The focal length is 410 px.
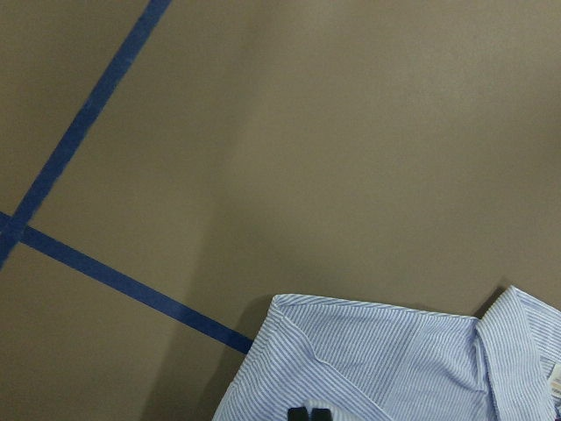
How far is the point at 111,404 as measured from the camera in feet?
0.774

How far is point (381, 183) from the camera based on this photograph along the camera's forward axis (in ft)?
0.900

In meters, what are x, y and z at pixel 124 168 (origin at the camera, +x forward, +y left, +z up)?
(0.235, 0.090, 0.025)

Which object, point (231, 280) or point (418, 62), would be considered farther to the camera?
point (418, 62)

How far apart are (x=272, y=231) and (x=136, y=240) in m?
0.081

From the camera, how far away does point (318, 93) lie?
26.3cm

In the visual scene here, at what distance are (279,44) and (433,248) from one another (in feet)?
0.564

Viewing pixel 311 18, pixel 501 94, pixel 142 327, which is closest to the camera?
pixel 142 327

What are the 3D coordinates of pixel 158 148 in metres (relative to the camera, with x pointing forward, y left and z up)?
(0.239, 0.072, 0.038)

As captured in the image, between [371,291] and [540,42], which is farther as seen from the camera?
[540,42]

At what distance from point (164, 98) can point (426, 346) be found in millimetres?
237

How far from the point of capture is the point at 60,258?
22.8 cm

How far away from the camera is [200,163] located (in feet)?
0.804

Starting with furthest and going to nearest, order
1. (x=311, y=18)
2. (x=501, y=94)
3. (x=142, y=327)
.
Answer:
(x=501, y=94) → (x=311, y=18) → (x=142, y=327)

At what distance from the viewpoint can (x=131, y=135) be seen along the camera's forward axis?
0.235m

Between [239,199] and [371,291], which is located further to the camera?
[371,291]

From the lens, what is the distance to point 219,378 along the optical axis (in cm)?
25.1

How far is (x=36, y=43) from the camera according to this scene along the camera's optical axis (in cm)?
22.3

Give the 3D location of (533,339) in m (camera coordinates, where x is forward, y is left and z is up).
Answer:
(0.304, -0.189, -0.095)

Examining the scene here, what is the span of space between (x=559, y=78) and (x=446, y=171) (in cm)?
12.3

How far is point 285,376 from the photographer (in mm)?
253

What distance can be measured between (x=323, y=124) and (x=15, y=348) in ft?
0.726

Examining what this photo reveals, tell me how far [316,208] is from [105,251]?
13.0 cm
